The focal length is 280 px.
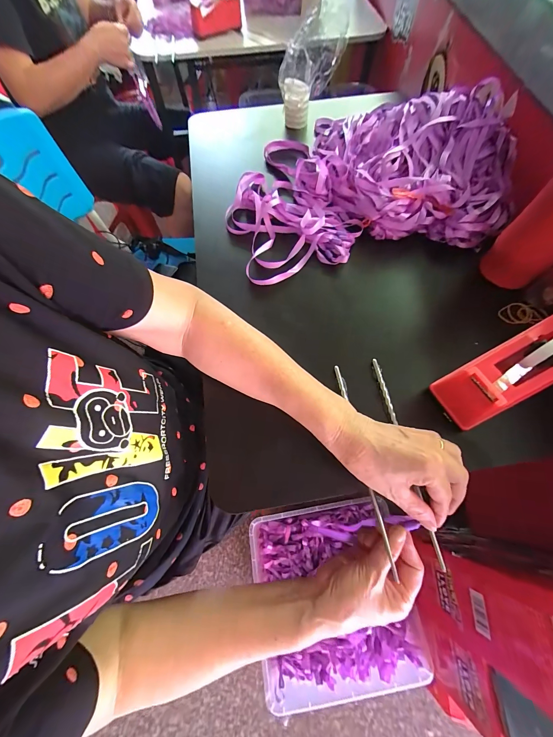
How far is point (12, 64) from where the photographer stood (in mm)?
706

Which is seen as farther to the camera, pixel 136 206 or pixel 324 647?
pixel 136 206

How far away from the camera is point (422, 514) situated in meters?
0.26

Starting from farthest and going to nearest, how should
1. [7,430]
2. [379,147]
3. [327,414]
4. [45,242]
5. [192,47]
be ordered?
[192,47] > [379,147] > [327,414] > [45,242] > [7,430]

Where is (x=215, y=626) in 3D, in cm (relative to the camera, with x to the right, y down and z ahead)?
(-6.2, 26.1, 27.9)

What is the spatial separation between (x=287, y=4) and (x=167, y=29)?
438 millimetres

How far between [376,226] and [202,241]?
288 millimetres

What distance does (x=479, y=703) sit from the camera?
0.38 metres

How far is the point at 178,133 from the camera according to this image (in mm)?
1056

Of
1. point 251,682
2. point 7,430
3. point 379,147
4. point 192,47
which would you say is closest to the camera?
point 7,430

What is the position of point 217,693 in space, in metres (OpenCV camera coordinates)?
(-0.166, 0.921, 0.783)

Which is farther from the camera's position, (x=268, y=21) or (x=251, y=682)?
(x=268, y=21)

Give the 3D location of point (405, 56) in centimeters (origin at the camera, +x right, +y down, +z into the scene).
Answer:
(40.4, -97.9, 86.8)

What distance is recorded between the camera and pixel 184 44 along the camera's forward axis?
898mm

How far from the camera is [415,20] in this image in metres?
0.78

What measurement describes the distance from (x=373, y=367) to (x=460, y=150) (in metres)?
0.41

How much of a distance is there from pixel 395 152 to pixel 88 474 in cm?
59.7

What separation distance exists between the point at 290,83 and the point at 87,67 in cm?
72.1

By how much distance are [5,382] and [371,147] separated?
0.60 m

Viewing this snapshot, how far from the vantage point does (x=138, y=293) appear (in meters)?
0.24

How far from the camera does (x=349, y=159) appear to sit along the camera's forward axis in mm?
485

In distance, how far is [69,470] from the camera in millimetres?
193

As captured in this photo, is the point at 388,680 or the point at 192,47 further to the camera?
the point at 192,47
